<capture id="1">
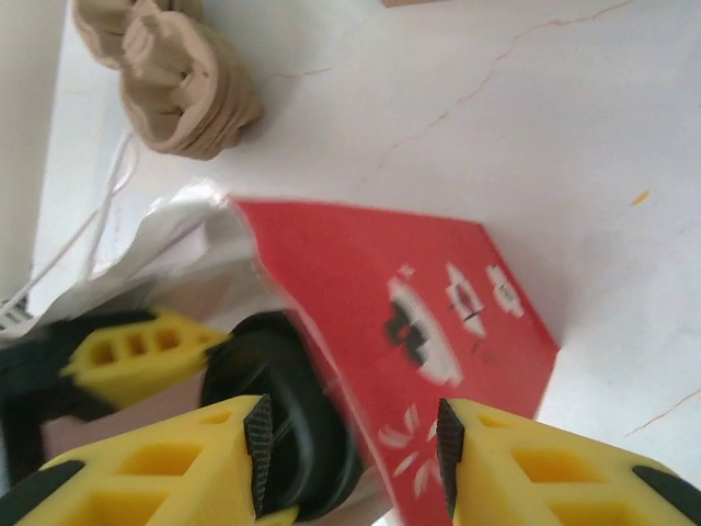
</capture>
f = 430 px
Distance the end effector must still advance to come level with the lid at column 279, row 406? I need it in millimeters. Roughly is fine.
53 millimeters more.
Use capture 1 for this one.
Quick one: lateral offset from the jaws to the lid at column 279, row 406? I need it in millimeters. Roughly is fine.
28 millimeters to the left to line up with the lid at column 279, row 406.
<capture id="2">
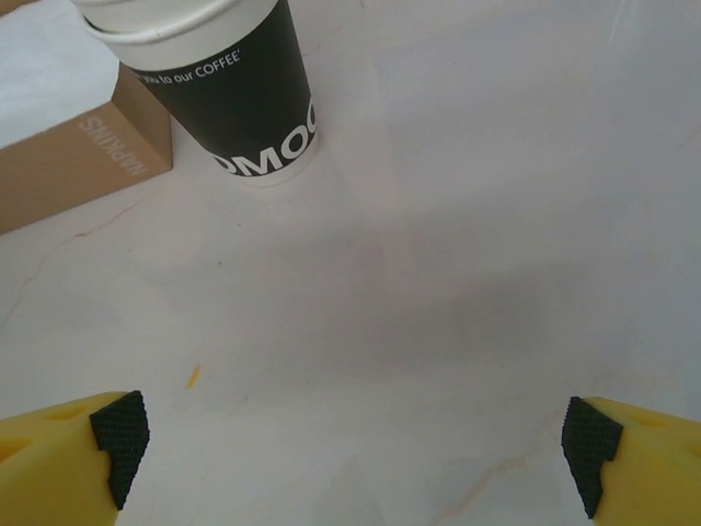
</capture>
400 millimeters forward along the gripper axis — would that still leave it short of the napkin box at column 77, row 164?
no
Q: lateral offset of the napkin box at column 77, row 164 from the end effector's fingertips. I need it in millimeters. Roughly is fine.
My estimate is 167 millimeters to the left.
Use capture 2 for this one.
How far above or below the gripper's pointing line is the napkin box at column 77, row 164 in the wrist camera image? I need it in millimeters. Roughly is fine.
Moving 9 millimeters up aligns it.
